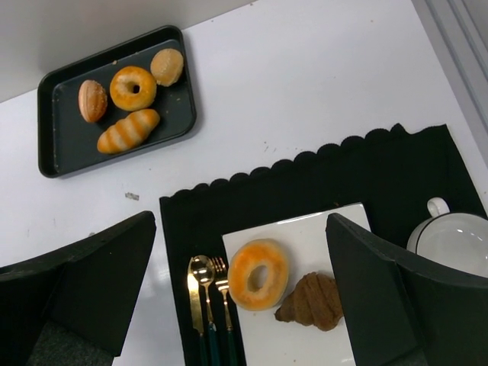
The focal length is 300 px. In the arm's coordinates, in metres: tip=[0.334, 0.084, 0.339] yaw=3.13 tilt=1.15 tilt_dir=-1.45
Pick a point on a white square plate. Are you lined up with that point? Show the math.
White square plate: at (273, 342)
Spot straight below the gripper: (307, 245)
Offset right in the image: about -0.053 m
Offset up in the image: about -0.133 m
Image right, in the arm's axes = (cos(yaw), sin(yaw)) = (cos(3.13), sin(3.13)) = (-1.000, 0.012)
Image up, in the arm's axes = (-sin(yaw), cos(yaw)) = (-0.012, -1.000)
Move = offset right * image right + offset up * image up = -0.053 * (-1.000, 0.012) + (-0.133) * (-0.012, -1.000) = (0.055, 0.132) m
New position = tip + move = (0.334, 0.084) + (0.055, 0.132) = (0.389, 0.216) m
Distance to move = sqrt(0.055^2 + 0.132^2) = 0.143 m
Lined up (within 0.02 m)? 0.143 >= 0.02, so no
